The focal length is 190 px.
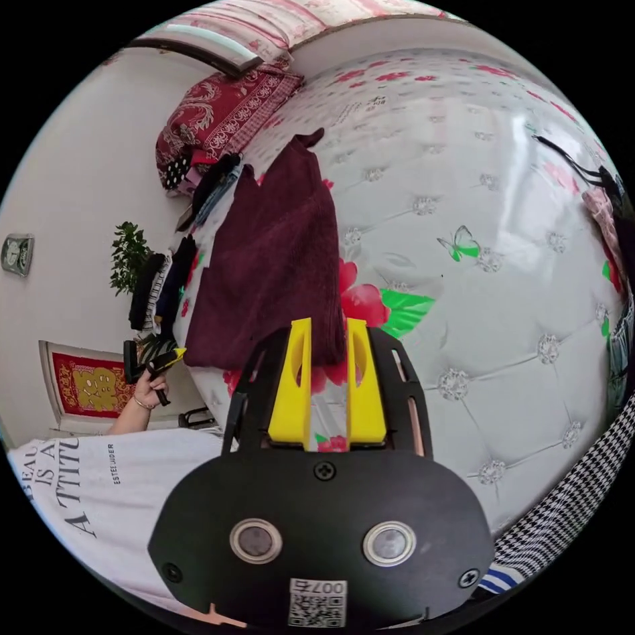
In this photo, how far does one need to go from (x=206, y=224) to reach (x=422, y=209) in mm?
902

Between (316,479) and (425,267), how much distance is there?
0.23m

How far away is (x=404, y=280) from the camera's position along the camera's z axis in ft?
0.68

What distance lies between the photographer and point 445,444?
141 millimetres

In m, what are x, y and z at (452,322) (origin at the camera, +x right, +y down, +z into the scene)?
(0.141, 0.004, 0.167)

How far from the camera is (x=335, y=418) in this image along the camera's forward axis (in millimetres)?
218

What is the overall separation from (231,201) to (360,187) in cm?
58.7

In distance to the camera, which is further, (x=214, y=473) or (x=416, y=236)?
(x=416, y=236)

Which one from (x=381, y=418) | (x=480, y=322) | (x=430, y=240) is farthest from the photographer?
(x=430, y=240)

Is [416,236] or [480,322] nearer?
[480,322]

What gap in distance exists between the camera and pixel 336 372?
232mm

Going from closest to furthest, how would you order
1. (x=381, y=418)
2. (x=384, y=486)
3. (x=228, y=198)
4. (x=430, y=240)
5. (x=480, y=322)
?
1. (x=384, y=486)
2. (x=381, y=418)
3. (x=480, y=322)
4. (x=430, y=240)
5. (x=228, y=198)

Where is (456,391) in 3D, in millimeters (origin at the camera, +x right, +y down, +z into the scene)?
(140, 73, 150)

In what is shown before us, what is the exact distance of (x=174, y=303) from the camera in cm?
69.9

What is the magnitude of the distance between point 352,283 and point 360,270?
0.02m

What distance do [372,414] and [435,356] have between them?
14.8 cm

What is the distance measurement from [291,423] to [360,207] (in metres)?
0.31

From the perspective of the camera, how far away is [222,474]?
0.128ft

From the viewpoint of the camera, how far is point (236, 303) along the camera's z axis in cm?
37.9

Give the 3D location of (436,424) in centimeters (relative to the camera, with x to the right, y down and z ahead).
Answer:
(12.4, 10.9, 15.3)

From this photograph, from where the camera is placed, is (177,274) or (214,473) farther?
(177,274)

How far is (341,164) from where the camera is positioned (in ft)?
1.04

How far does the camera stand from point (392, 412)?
6.2cm
